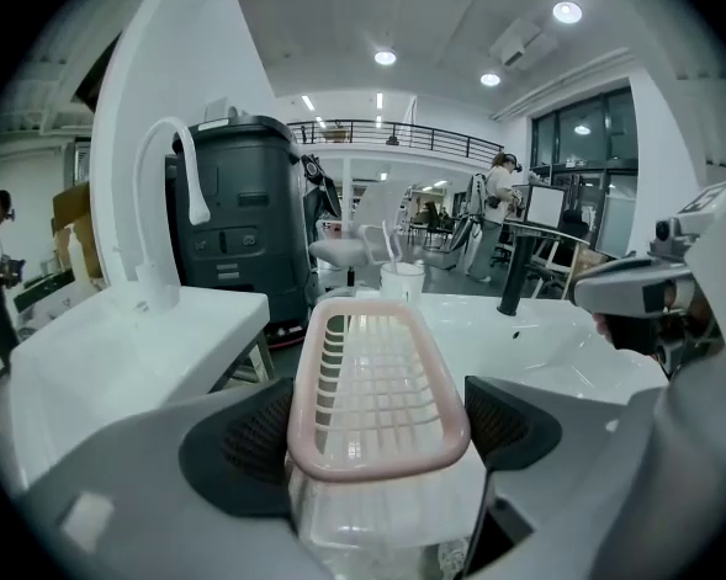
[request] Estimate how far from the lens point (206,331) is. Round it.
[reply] The depth is 23 cm.
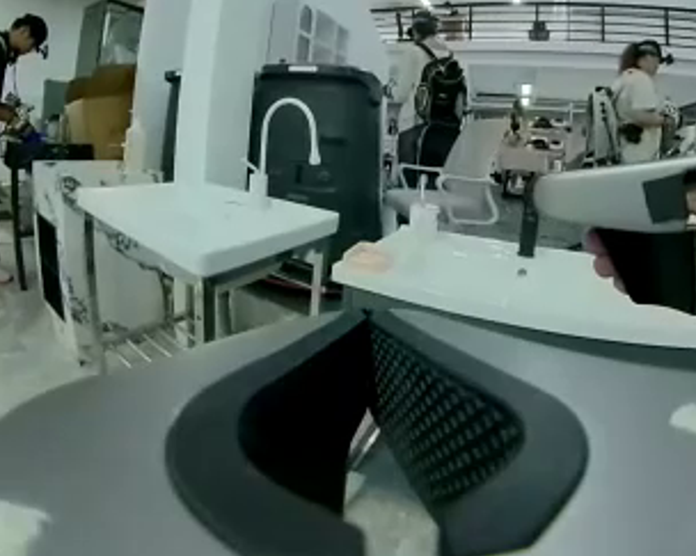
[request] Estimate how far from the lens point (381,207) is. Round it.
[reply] The depth is 174 cm.
